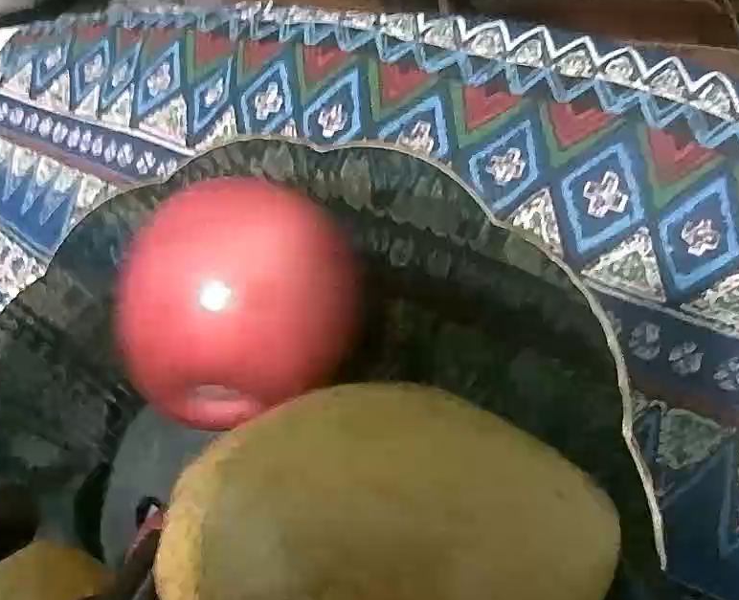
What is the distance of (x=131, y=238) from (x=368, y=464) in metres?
0.153

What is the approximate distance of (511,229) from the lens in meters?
0.142

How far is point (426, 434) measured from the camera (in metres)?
0.099

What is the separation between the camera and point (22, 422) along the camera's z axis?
8.38 inches

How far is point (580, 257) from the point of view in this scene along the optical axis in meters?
0.181

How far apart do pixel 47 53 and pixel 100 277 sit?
20.4 centimetres

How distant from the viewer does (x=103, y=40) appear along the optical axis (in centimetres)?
30.3

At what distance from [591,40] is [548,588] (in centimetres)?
19.1

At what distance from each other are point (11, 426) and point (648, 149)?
0.858ft

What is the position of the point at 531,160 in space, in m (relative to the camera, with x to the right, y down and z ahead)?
(0.055, -0.049, 0.195)

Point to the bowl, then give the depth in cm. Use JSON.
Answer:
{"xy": [511, 266], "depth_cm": 14.2}

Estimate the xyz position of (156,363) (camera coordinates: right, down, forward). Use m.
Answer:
(-0.057, 0.016, 0.149)

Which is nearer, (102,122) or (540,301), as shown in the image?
(540,301)

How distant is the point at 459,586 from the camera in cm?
8.5

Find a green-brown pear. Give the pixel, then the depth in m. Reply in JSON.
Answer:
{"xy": [387, 563], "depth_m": 0.086}

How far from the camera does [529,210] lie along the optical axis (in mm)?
191

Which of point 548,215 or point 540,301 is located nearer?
point 540,301

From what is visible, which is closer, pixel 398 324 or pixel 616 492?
pixel 616 492

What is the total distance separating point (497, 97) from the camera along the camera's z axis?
0.681 feet

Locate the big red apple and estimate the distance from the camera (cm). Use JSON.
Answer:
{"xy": [234, 304], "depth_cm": 14.4}
